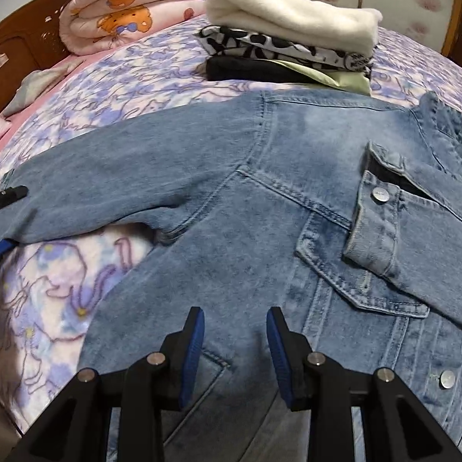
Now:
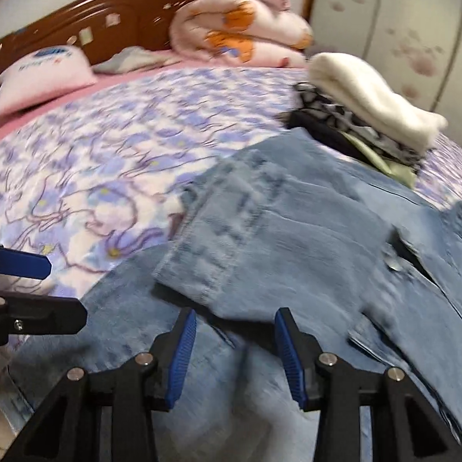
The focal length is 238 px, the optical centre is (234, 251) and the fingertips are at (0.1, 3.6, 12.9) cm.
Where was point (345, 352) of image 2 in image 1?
[353, 323]
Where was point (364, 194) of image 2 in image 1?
[318, 122]
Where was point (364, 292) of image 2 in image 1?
[359, 243]
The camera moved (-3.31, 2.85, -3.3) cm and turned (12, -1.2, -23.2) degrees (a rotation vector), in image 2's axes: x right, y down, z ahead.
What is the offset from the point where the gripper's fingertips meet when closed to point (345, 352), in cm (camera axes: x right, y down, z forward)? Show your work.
Match in image 1: (353, 323)
Lens distortion: large, but it mostly cancels out here
Corrected for the turn = (353, 323) rotated by (-12, 1.2, 23.2) degrees = (320, 431)
Shift in y = 431 − 352 = 79 px
Pixels from centre = 431 − 251 = 180 px
Depth = (focal length × move down − pixels from centre × move ahead) / shift = (238 × 2.85 − 180 × (-3.3)) / 79 = (678.3 − (-594)) / 79 = 1272.3 / 79 = 16.1 cm
Right of the camera ≈ 8.7 cm
Down from the camera ≈ 7.9 cm
From the fingertips = (right, down, depth) − fingertips = (8.7, 7.9, 16.1) − (0.1, 3.6, 12.9) = (8.6, 4.3, 3.2) cm
Is that point where the fingertips would close? no
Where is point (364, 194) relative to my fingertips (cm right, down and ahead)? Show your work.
Match in image 1: (318, 122)
Lens distortion: too large to triangulate
Estimated depth ≈ 27.6 cm
Right of the camera ≈ 17.2 cm
Down from the camera ≈ -7.6 cm
From the fingertips = (right, down, depth) − fingertips = (17.2, -7.6, 27.6) − (0.1, 3.6, 12.9) = (17.1, -11.2, 14.7) cm
Is that point where the fingertips would close? no
